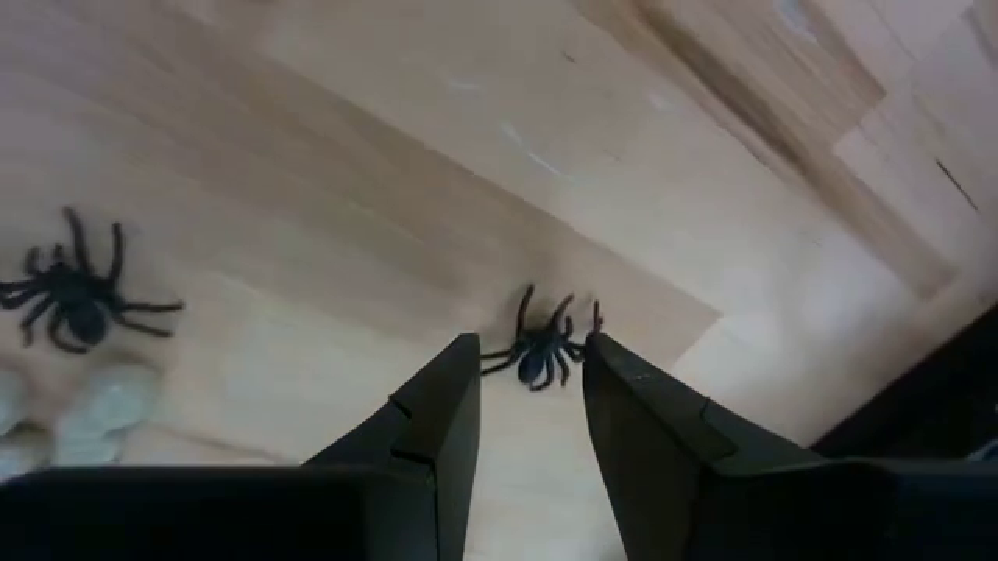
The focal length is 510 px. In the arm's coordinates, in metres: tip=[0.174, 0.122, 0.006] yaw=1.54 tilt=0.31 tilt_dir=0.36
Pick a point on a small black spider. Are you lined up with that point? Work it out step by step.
Small black spider: at (545, 357)
Spot straight below the gripper: (535, 325)
Offset right in the picture ≈ 0.003 m
Offset up in the picture ≈ -0.011 m
Picture right, in the arm's axes = (cos(yaw), sin(yaw)) = (cos(1.54), sin(1.54)) = (0.031, 1.000)
Picture up, in the arm's axes = (-sin(yaw), cos(yaw)) = (-1.000, 0.031)
Move = offset right × picture right + offset up × picture up = 0.003 × (0.031, 1.000) + (-0.011) × (-1.000, 0.031) = (0.011, 0.003) m
Target = tip + move = (0.174, 0.122) + (0.011, 0.003) = (0.185, 0.125) m
Length of the move = √(0.011² + 0.003²) = 0.011 m
Lined up (within 0.02 m)? 0.011 < 0.02, so yes
